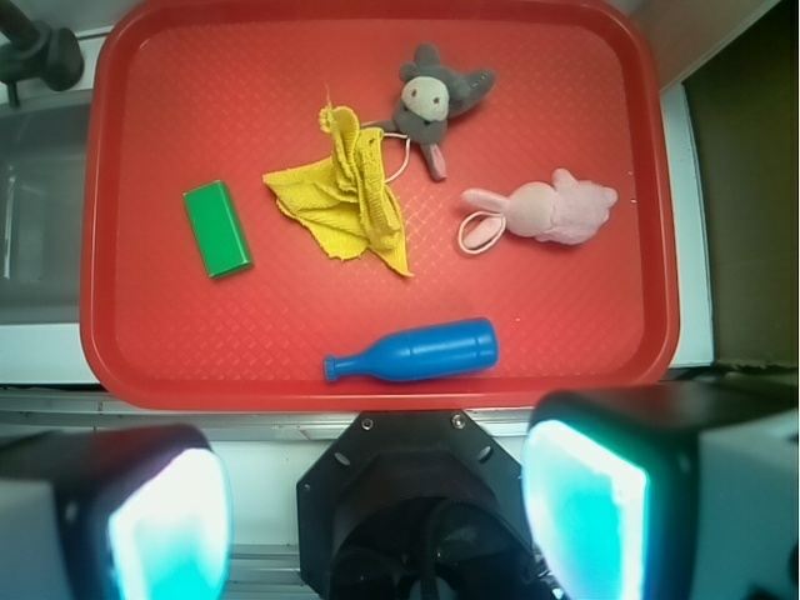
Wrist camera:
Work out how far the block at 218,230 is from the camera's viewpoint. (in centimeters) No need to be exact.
about 27 cm

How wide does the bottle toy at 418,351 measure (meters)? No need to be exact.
about 0.03 m

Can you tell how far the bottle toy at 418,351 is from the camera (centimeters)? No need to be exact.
about 25 cm

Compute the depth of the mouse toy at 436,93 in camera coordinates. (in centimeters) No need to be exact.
about 25 cm

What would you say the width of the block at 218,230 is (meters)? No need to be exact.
about 0.03 m

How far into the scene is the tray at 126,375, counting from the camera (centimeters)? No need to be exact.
about 27 cm

